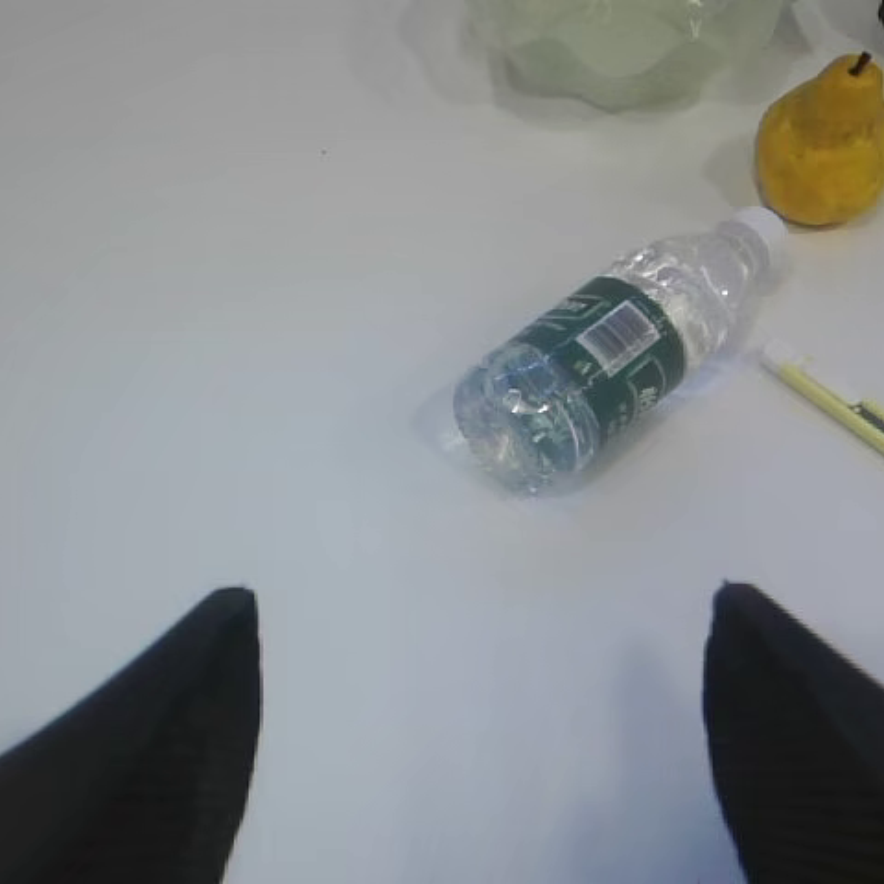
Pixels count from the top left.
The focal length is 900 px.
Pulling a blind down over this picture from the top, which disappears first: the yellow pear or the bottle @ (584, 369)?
the yellow pear

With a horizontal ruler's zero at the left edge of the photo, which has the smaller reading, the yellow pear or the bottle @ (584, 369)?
the bottle

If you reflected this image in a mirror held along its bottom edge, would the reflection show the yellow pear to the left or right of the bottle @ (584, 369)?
right

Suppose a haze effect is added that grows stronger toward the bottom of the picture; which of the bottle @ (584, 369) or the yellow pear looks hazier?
the bottle

